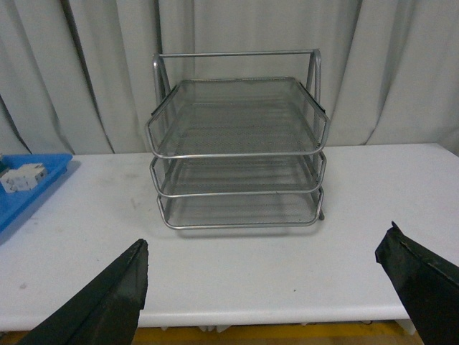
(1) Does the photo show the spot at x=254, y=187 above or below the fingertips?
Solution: above
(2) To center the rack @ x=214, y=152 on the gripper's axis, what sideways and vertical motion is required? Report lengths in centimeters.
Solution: left 3.0; down 9.8
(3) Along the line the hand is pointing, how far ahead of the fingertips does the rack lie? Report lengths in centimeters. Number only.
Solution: 27.7
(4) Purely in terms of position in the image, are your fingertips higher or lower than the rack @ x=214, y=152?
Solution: lower
